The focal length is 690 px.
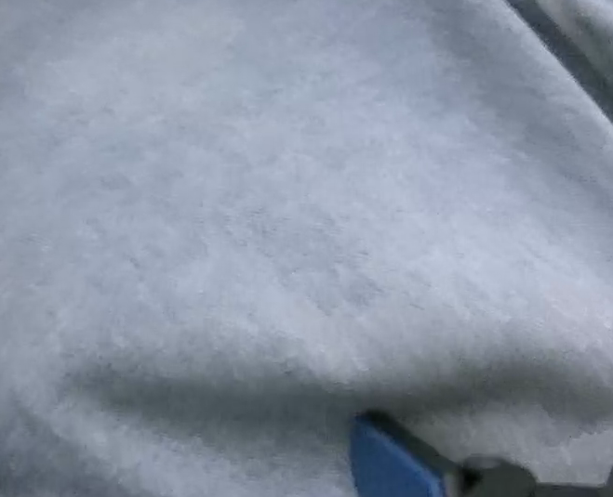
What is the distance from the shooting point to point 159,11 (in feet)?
0.74

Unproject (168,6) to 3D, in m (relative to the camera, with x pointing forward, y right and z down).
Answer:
(0.229, -0.046, -0.085)

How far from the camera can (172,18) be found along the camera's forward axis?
0.23 metres

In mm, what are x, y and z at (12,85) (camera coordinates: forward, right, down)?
(205, -93, -54)

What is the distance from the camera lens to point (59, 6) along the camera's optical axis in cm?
22.3

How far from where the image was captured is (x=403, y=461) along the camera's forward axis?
119 millimetres

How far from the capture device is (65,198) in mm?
184

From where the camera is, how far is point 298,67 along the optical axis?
0.21 meters

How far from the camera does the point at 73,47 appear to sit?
215 mm

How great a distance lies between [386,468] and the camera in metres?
0.12

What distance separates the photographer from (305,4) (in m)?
0.23

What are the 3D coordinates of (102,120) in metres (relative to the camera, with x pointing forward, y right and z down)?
(0.201, -0.061, -0.039)
